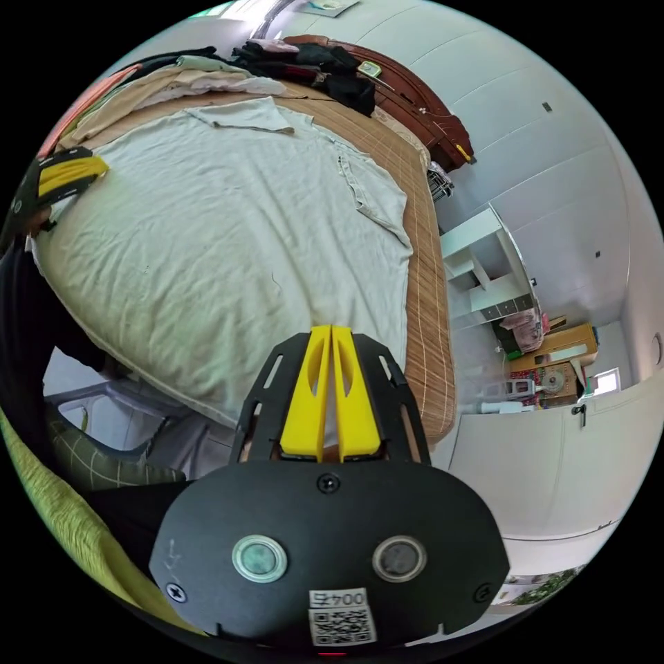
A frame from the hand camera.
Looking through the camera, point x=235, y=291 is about 0.5 ft away.
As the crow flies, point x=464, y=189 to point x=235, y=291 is 8.4 ft.
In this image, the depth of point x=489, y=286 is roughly 6.2 ft.
